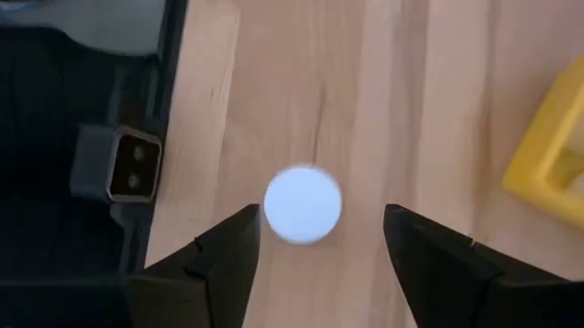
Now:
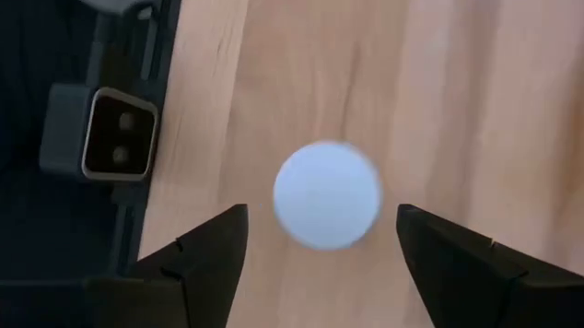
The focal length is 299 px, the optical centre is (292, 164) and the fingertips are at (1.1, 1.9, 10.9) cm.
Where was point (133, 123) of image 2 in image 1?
[143, 154]
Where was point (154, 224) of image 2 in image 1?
[158, 237]
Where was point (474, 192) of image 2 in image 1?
[417, 199]
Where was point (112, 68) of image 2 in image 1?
[130, 112]
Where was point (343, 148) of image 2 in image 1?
[314, 171]
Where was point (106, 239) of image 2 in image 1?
[113, 252]
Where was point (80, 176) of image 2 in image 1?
[105, 198]
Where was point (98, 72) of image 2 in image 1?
[116, 114]
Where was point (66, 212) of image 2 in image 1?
[76, 232]
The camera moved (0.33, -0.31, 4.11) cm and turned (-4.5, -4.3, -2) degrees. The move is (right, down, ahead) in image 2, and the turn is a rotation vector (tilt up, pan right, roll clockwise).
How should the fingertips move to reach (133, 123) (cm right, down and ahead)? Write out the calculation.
Same point in image 1: (143, 154)
Lens distortion: small
With the camera's turn undone = (143, 154) rotated by (4.5, 4.3, 2) degrees = (170, 126)
Parallax in x = 170 - 133 = 37 px
Pixels from centre = 170 - 292 = -122 px
Depth = (focal length * move right - pixels from centre * move ahead) / parallax = (299 * 0.33 - (-122) * 4.11) / 37 = (98.67 - (-501.42)) / 37 = 600.09 / 37 = 16.2 cm
Right of the camera = (x - centre x) * depth / focal length = (133 - 292) * 16.2 / 299 = -8.6 cm
Down from the camera = (y - centre y) * depth / focal length = (123 - 164) * 16.2 / 299 = -2.2 cm
Offset = (right, down, depth) - fingertips = (-8.6, -2.2, 16.2) - (1.1, 1.9, 10.9) = (-9.7, -4.1, 5.3) cm
Between the fingers? no
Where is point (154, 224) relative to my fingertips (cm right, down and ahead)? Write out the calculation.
Same point in image 1: (158, 237)
Lens distortion: small
With the camera's turn undone = (158, 237) rotated by (4.5, 4.3, 2) degrees = (184, 207)
Parallax in x = 184 - 154 = 30 px
Pixels from centre = 184 - 292 = -108 px
Depth = (focal length * move right - pixels from centre * move ahead) / parallax = (299 * 0.33 - (-108) * 4.11) / 30 = (98.67 - (-443.88)) / 30 = 542.55 / 30 = 18.1 cm
Right of the camera = (x - centre x) * depth / focal length = (154 - 292) * 18.1 / 299 = -8.4 cm
Down from the camera = (y - centre y) * depth / focal length = (224 - 164) * 18.1 / 299 = 3.6 cm
Offset = (right, down, depth) - fingertips = (-8.4, 3.6, 18.1) - (1.1, 1.9, 10.9) = (-9.5, 1.7, 7.2) cm
Between the fingers? no
